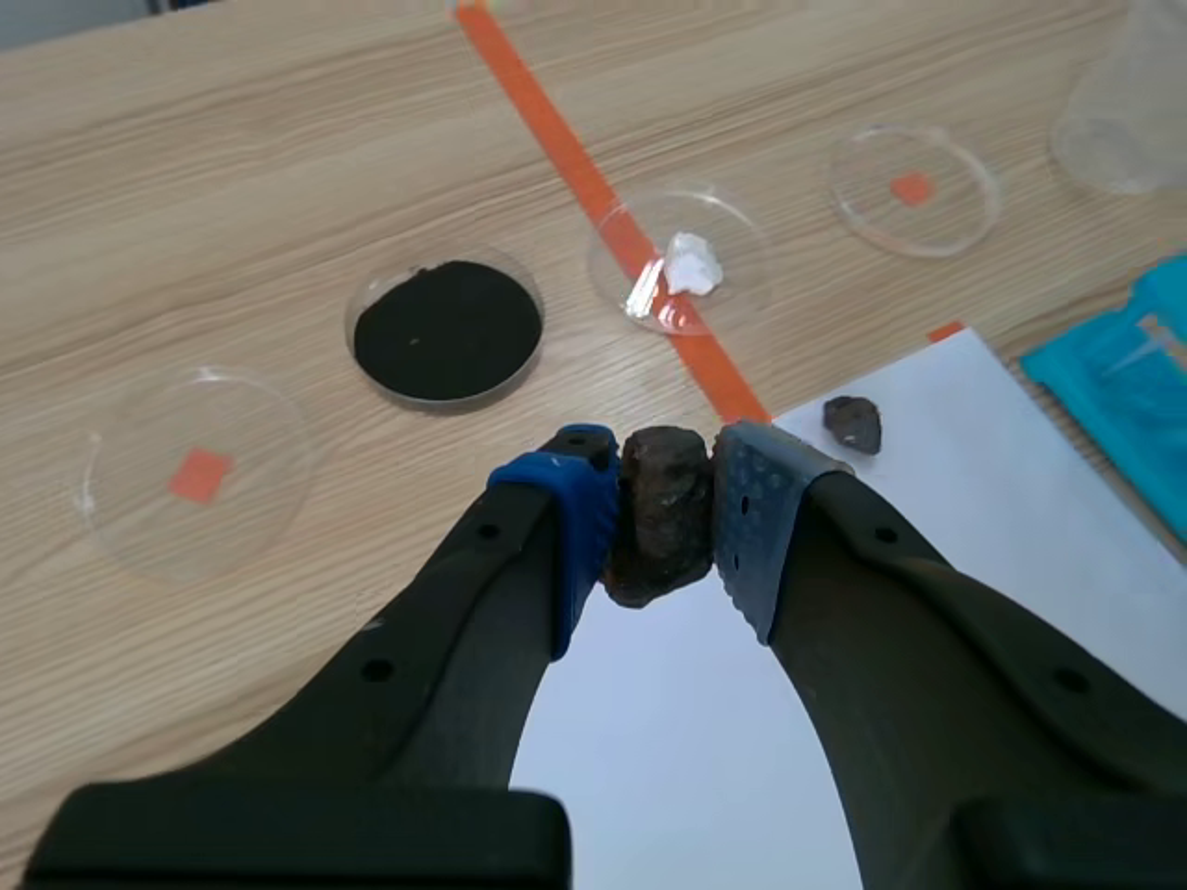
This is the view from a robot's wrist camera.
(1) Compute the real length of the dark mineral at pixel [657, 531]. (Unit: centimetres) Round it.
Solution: 3
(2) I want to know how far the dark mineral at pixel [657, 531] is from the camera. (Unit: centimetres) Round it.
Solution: 13
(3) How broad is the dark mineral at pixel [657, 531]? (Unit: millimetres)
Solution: 17
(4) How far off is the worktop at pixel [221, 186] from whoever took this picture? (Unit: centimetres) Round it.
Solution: 36
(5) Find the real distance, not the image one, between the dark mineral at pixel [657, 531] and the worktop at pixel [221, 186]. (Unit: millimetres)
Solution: 336
